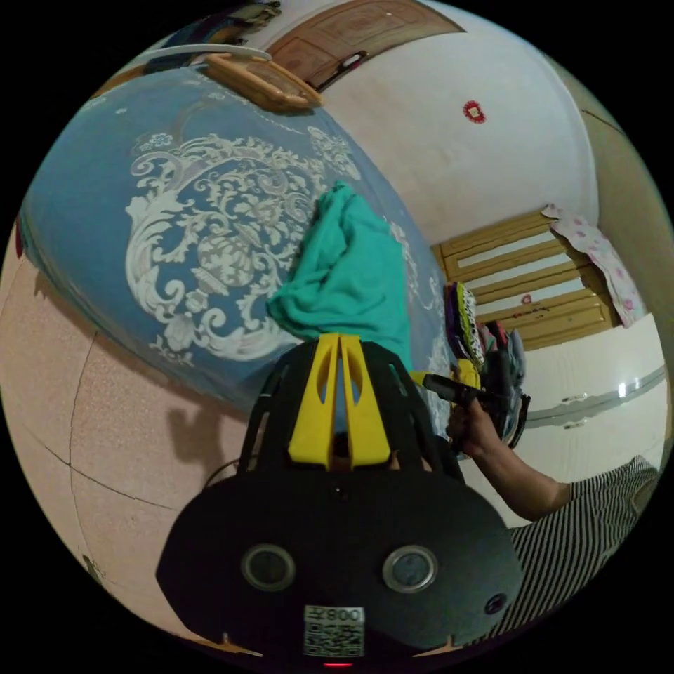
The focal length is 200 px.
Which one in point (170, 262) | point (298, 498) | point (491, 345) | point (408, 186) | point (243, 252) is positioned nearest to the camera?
point (298, 498)

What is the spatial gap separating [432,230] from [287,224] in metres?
3.327

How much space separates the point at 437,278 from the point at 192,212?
127.7 centimetres

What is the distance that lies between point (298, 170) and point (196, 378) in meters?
0.505

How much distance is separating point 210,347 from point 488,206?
11.696 feet

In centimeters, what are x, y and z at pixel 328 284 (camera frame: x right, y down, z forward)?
(-1.7, -8.7, 28.9)

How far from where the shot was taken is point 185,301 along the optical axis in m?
0.176

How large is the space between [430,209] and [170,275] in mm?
3341

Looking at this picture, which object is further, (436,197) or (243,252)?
(436,197)

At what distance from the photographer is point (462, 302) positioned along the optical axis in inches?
41.26

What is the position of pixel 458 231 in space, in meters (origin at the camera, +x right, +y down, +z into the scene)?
(1.938, -1.817, 2.563)

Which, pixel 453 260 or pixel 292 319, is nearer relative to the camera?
pixel 292 319

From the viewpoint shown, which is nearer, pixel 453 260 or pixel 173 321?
pixel 173 321

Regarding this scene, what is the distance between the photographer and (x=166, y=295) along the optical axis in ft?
0.527

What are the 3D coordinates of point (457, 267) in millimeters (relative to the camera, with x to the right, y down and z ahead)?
(1753, -1123, 2492)

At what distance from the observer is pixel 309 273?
294 millimetres

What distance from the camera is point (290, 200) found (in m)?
0.330

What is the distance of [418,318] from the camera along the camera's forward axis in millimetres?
715

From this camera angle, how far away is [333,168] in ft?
1.589

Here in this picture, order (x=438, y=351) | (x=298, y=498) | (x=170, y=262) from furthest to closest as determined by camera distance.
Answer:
(x=438, y=351) → (x=170, y=262) → (x=298, y=498)

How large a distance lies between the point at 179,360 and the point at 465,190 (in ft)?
11.095

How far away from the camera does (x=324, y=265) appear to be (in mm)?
311

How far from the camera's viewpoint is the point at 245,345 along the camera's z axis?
0.222m
